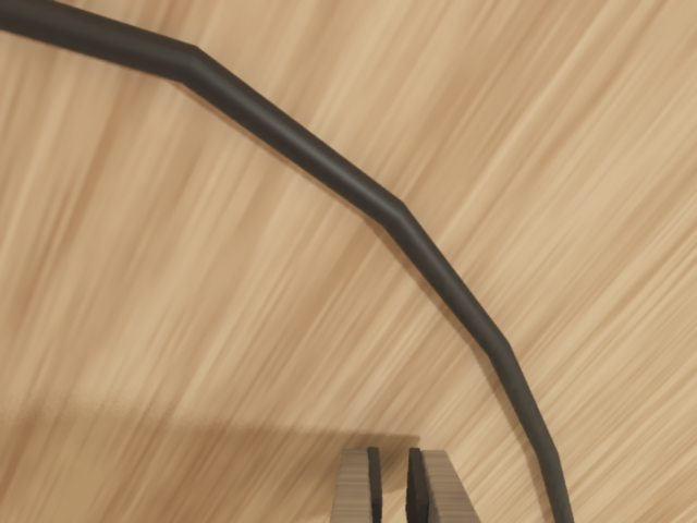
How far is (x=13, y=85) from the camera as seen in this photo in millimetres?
64

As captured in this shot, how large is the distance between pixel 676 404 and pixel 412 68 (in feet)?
0.343

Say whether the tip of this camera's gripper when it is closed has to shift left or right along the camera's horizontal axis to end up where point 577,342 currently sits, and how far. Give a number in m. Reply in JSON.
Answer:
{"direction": "right", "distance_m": 0.037}

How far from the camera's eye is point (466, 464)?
0.121m

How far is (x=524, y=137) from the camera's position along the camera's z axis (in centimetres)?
8.2

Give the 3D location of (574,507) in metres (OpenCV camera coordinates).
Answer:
(0.059, 0.064, 0.140)

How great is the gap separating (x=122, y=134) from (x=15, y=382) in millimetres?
46

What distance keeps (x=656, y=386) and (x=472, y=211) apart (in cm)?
6.9

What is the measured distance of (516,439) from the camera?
12.0 centimetres

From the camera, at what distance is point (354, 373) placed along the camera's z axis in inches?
3.93

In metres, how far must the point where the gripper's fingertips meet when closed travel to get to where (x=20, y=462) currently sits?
0.070

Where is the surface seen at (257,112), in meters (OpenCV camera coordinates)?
(-0.011, -0.018, 0.067)

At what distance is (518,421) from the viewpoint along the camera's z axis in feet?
0.384

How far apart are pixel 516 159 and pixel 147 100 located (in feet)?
0.176

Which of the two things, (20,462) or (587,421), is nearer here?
(20,462)

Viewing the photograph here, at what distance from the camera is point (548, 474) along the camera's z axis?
0.402 ft

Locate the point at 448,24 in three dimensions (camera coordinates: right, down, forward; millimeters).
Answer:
(13, -31, 71)

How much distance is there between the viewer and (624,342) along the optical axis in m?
0.111

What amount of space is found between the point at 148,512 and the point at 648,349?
0.108 metres

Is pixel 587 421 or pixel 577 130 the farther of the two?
pixel 587 421

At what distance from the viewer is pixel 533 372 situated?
0.110 metres

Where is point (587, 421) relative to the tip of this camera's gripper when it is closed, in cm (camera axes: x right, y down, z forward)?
(4.5, -0.9, 0.9)

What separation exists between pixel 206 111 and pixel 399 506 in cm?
9.8
